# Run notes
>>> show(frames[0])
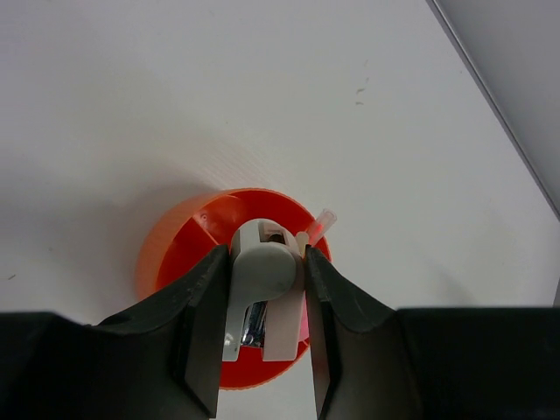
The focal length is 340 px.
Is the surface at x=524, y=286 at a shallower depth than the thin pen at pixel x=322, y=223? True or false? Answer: False
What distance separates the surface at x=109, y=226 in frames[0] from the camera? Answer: 28.2 cm, roughly.
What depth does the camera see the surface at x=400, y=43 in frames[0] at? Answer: That's 49.2 cm.
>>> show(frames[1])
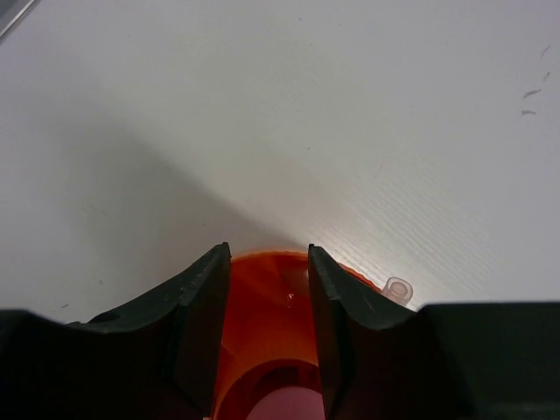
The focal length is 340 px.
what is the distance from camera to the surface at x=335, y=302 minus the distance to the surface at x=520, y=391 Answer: Close to 5.5 cm.
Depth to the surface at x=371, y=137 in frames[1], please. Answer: 27.9 cm, roughly.
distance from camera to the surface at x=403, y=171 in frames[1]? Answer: About 27.9 cm.
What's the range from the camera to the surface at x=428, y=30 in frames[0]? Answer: 53.0 cm from the camera.
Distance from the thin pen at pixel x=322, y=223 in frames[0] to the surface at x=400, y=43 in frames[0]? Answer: It's about 36.1 cm.
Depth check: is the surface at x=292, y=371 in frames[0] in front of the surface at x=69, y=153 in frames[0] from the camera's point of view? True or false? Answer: False
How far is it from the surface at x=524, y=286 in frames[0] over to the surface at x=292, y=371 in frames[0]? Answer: About 59.2 cm.
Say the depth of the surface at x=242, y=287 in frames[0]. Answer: About 13.9 cm from the camera.
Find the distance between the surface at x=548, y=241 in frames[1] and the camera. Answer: Depth: 28.4 cm.
